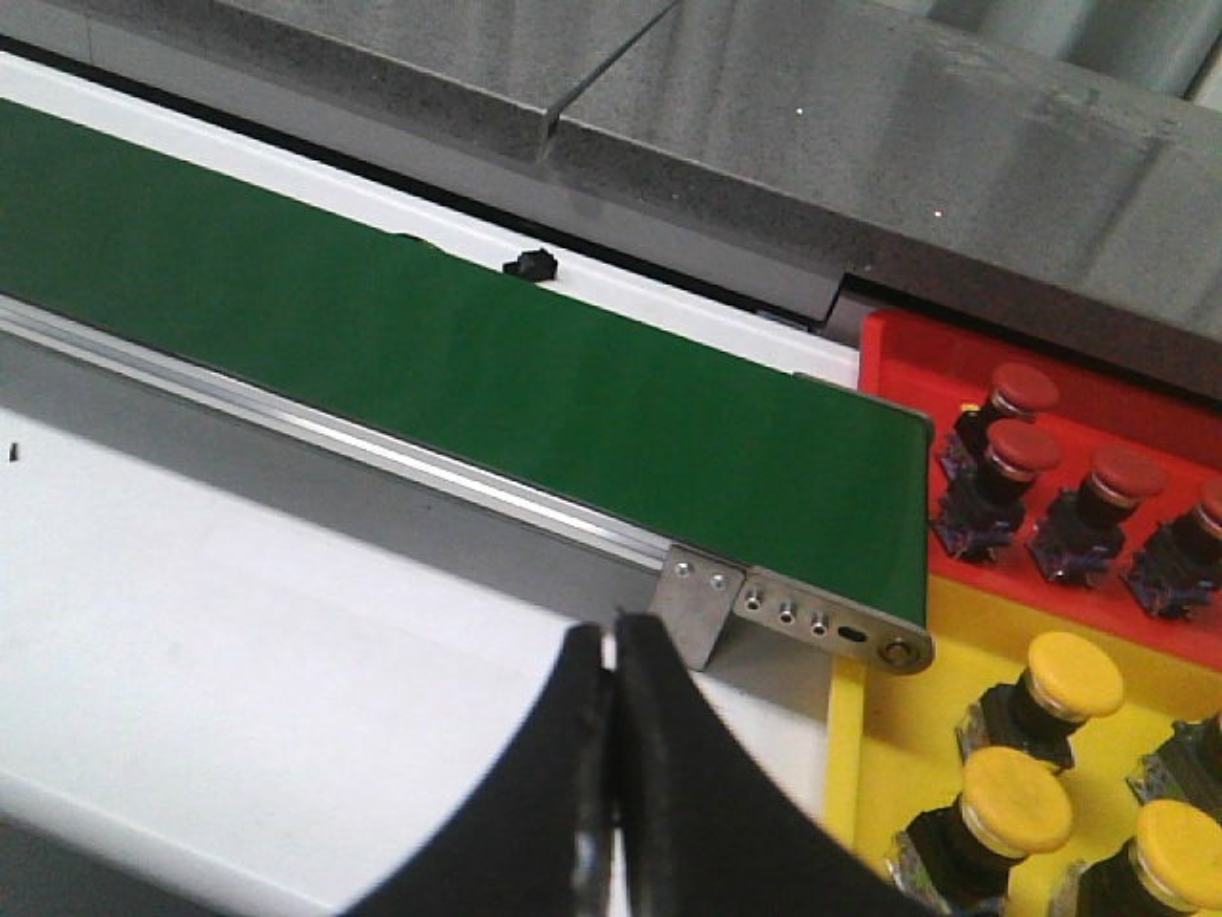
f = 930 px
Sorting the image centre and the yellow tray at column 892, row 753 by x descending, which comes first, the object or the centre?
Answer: the object
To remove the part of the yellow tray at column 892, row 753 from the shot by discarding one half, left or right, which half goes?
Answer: right
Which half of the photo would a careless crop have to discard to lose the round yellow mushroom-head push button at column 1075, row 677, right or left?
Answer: right
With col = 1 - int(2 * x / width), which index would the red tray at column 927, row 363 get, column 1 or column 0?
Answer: column 0
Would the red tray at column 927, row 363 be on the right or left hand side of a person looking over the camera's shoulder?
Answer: right
